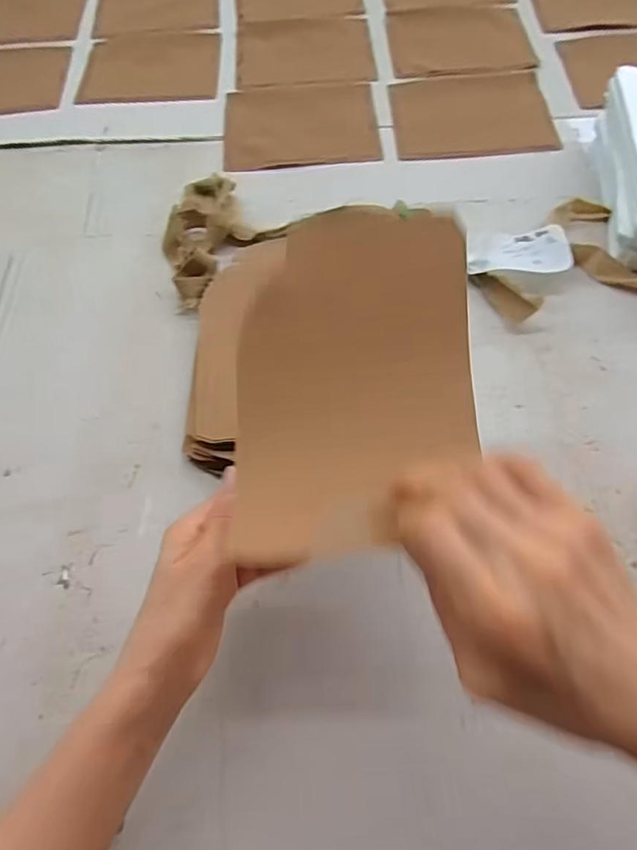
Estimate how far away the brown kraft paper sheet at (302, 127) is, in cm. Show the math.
Endpoints: (223, 132), (376, 120)
Real span ≈ 18.8 cm
Span in the image = sqrt((376 - 223)^2 + (132 - 120)^2) = 153 px
Focal length ≈ 550 px
Distance from the camera = focal length * real span / span in the image = 550 * 18.8 / 153 = 67.6 cm
